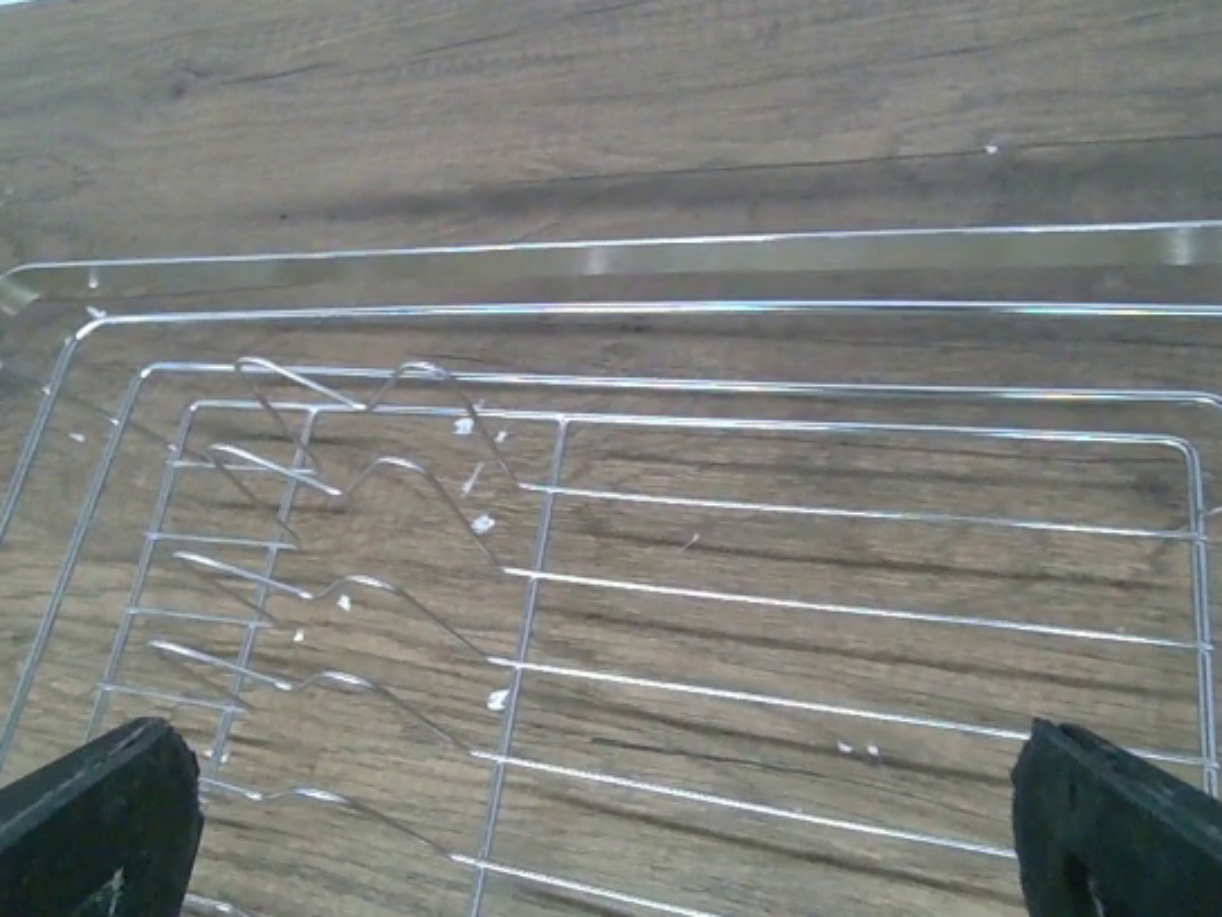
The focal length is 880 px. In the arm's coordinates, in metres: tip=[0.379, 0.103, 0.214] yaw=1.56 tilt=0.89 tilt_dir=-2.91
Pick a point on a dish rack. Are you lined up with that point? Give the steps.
Dish rack: at (607, 605)
Where the gripper would land, going straight down: (786, 820)
Gap right in the image ≈ -0.057 m
Gap up in the image ≈ 0.071 m
Image right, in the arm's axes = (cos(yaw), sin(yaw)) = (cos(1.56), sin(1.56)) = (0.011, 1.000)
Image up, in the arm's axes = (-sin(yaw), cos(yaw)) = (-1.000, 0.011)
Move = gap right × image right + gap up × image up = -0.057 × (0.011, 1.000) + 0.071 × (-1.000, 0.011) = (-0.072, -0.056) m
Target = tip + move = (0.379, 0.103) + (-0.072, -0.056) = (0.307, 0.047) m
Distance to move = √((-0.072)² + (-0.056)²) = 0.091 m
Lined up (within 0.02 m)? 0.091 ≥ 0.02, so no
